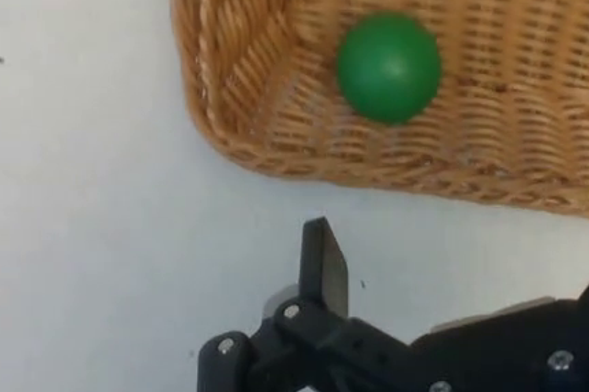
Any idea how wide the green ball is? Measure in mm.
42mm
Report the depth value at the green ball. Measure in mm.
330mm
